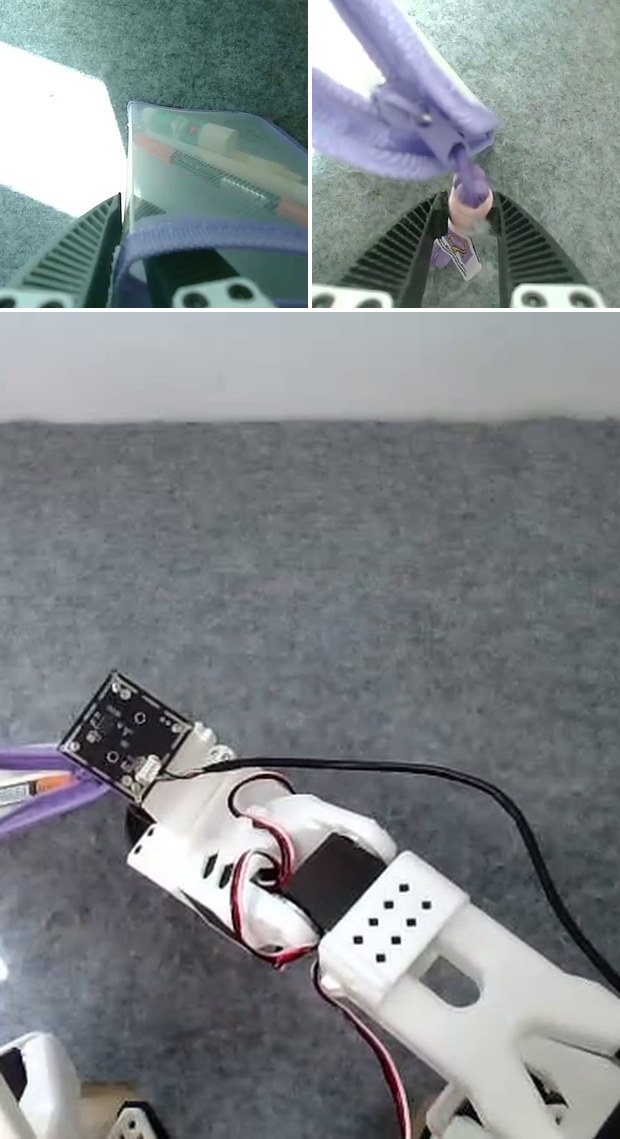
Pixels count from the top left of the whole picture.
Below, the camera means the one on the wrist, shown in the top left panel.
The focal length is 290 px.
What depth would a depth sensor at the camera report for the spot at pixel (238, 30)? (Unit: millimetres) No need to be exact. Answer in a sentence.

The camera is 295 millimetres from the spot at pixel (238, 30).

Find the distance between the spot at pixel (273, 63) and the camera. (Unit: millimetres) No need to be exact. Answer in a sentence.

That's 292 millimetres.

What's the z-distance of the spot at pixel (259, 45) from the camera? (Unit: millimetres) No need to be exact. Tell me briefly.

About 294 millimetres.

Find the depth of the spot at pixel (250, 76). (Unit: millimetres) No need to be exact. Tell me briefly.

Maybe 291 millimetres.

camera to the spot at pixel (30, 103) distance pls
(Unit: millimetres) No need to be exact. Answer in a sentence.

The spot at pixel (30, 103) sits about 286 millimetres away.

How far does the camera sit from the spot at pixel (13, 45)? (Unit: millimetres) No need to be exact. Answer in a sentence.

I'd estimate 292 millimetres.

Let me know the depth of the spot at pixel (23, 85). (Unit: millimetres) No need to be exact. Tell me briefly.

Somewhere near 288 millimetres.

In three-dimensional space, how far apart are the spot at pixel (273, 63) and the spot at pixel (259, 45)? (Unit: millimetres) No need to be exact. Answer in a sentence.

That's roughly 22 millimetres.

